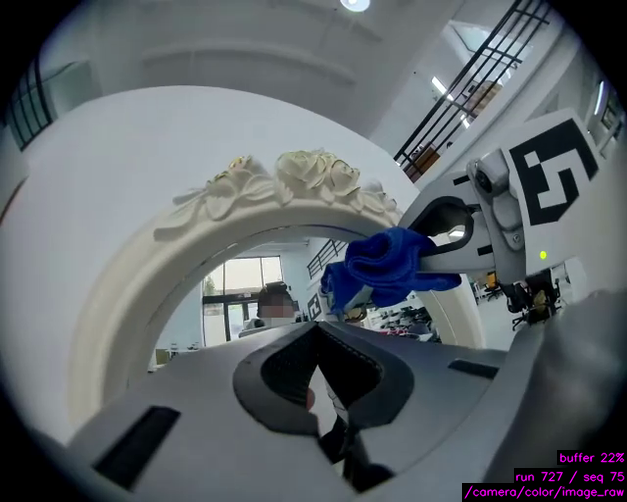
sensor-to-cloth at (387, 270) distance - 12.5 centimetres.
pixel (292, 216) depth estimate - 15.1 centimetres.
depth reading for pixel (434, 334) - 148.4 centimetres.
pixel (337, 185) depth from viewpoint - 15.7 centimetres.
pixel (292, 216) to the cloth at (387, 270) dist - 10.7 centimetres.
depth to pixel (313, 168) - 14.3 centimetres.
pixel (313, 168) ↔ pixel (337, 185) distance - 3.3 centimetres.
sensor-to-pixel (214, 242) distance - 10.8 centimetres.
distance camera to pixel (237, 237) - 12.7 centimetres.
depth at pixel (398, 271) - 12.1 centimetres.
